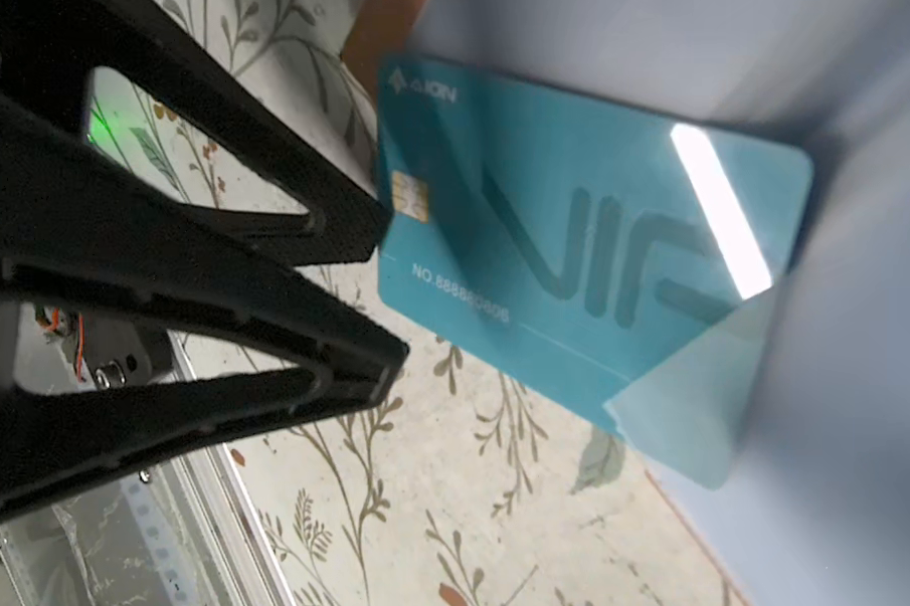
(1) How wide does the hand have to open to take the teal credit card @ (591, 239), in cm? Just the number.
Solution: 5.6
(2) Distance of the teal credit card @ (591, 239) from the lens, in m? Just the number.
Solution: 0.121
